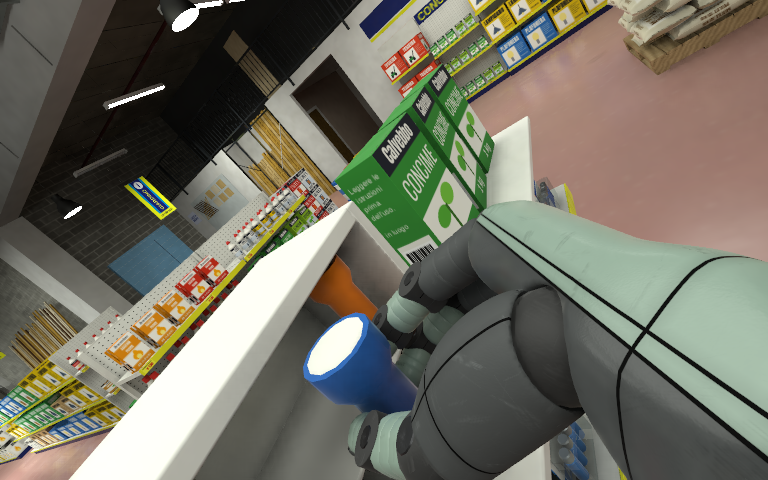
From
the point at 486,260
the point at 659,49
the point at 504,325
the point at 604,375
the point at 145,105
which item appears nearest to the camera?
the point at 604,375

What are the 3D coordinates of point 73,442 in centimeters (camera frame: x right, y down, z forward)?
(-641.5, 418.3, 771.2)

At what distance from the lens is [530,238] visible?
106 millimetres

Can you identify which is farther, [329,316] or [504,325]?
[329,316]

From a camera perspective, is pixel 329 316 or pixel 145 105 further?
pixel 145 105

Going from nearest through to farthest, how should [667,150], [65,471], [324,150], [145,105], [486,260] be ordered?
1. [486,260]
2. [667,150]
3. [65,471]
4. [324,150]
5. [145,105]

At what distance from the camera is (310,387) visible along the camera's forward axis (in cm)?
34.1

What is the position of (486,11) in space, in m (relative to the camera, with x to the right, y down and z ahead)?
(1.922, -4.284, 6.998)

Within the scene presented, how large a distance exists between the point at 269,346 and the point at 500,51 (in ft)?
25.982

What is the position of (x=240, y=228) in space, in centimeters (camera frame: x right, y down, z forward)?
(-128.9, -10.3, 335.3)

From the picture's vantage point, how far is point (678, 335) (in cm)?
6.1

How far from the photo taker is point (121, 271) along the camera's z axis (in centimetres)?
1074.8

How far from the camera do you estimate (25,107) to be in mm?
6223

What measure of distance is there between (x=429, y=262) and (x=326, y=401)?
192mm

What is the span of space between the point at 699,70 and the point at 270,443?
3.966 m

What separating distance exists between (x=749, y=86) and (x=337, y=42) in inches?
291.85

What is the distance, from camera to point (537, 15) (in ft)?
22.057

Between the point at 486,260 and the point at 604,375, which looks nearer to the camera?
the point at 604,375

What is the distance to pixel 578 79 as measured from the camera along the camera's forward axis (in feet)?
14.995

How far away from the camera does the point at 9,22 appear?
209.49 inches

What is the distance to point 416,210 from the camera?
474 millimetres

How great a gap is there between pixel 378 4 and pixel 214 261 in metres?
6.939

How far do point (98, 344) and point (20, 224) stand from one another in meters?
10.271
